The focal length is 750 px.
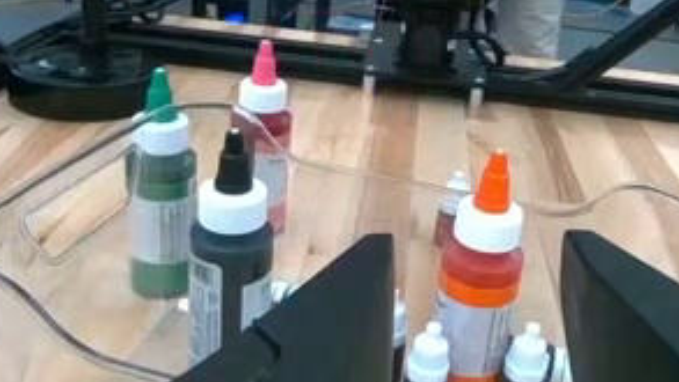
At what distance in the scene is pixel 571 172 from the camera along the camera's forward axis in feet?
2.000

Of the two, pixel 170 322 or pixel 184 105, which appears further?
pixel 184 105

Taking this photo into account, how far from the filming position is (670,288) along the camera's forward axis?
0.082m

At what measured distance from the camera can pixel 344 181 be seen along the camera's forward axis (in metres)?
0.561

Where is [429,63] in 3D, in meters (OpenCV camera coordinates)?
(0.093, -0.129, 0.749)

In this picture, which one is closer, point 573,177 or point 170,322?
point 170,322

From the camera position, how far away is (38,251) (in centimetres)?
44.8

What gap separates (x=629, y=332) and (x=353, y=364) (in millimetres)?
30

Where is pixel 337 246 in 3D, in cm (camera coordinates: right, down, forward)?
(0.0, 3.4, 47.5)

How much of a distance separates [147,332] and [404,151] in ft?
0.963

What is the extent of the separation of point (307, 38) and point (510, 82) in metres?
0.245

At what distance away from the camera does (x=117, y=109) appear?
2.097 feet

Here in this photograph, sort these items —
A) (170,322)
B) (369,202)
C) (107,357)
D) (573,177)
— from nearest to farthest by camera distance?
1. (107,357)
2. (170,322)
3. (369,202)
4. (573,177)

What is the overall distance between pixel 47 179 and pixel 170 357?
8.22 inches

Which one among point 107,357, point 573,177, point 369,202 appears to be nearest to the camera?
point 107,357

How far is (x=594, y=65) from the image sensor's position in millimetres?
763

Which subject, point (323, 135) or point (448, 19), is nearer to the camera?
point (323, 135)

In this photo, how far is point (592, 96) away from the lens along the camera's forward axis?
752 millimetres

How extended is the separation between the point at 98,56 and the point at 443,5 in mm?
324

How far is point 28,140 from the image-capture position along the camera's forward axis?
58.7 cm

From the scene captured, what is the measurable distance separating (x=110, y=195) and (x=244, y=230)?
27.2 centimetres

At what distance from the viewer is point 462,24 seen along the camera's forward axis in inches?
29.02

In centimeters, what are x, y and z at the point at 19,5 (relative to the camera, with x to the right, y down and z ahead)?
(-158.2, -93.0, 384.9)
